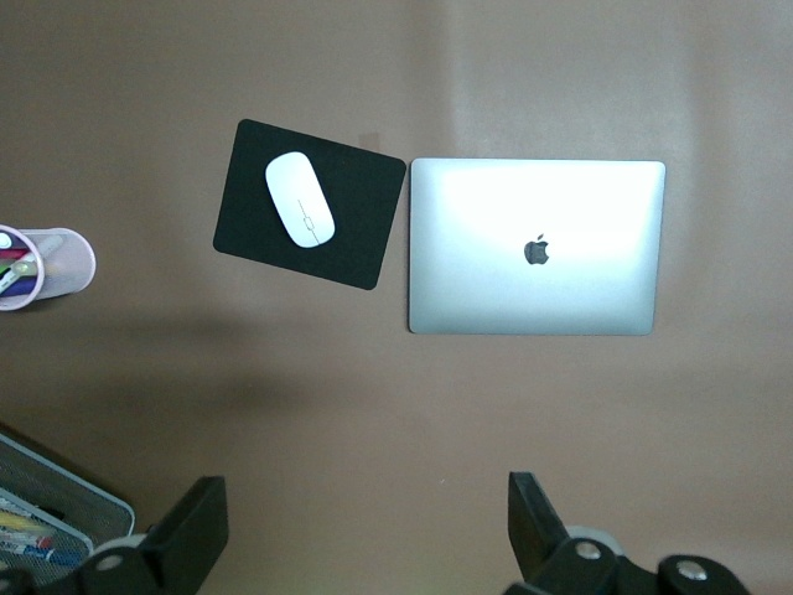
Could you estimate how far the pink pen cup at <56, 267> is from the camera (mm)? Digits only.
549

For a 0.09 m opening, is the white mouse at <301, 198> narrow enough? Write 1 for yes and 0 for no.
1

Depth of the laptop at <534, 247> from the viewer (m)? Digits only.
0.581

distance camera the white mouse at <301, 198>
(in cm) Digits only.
56.4

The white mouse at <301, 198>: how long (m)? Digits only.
0.114

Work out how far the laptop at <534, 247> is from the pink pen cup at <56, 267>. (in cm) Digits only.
56.1

